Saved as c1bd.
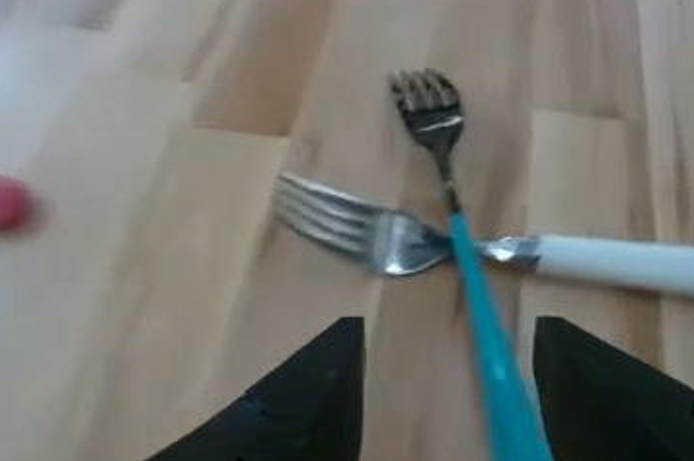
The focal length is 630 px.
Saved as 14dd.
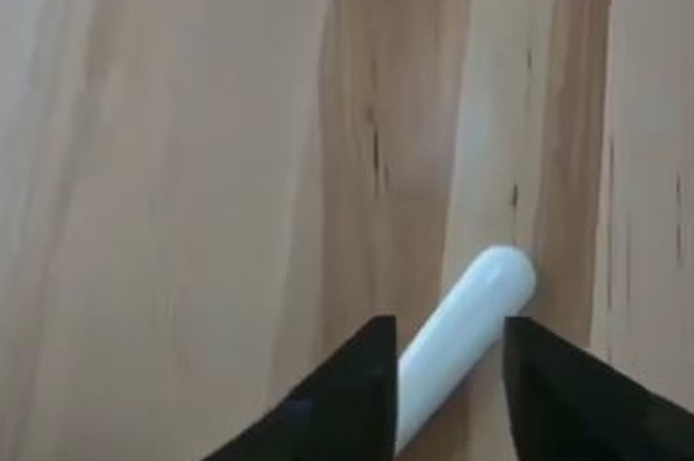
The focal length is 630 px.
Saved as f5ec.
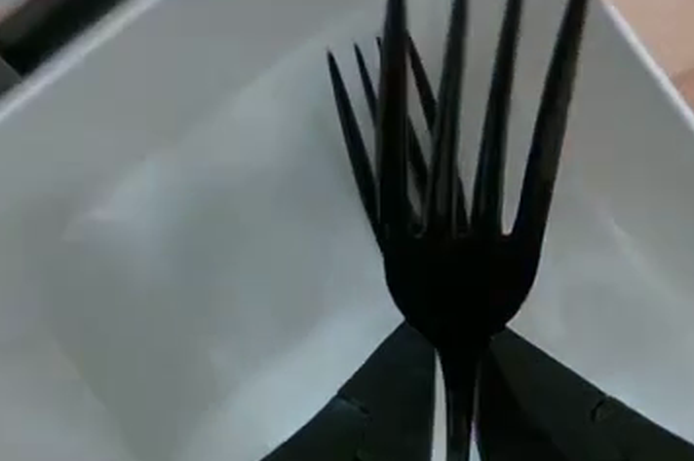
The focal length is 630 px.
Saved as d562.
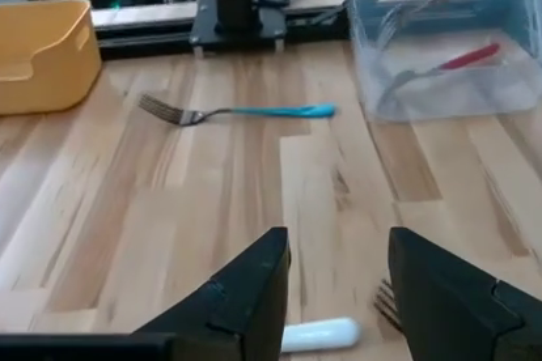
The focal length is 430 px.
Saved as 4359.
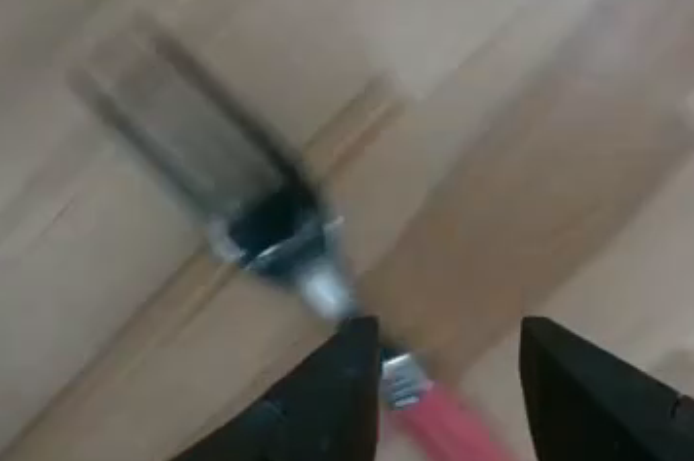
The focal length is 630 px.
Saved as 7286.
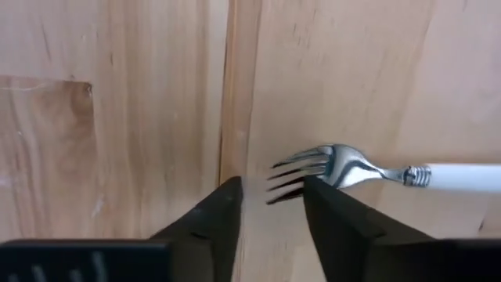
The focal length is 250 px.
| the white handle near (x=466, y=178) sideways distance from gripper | 98 mm right |
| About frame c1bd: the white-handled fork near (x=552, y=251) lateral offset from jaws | 38 mm right |
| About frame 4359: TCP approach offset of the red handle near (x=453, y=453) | 34 mm |
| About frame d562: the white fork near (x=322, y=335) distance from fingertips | 172 mm |
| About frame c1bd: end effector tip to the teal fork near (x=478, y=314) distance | 84 mm |
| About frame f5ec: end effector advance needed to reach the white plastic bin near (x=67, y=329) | 35 mm |
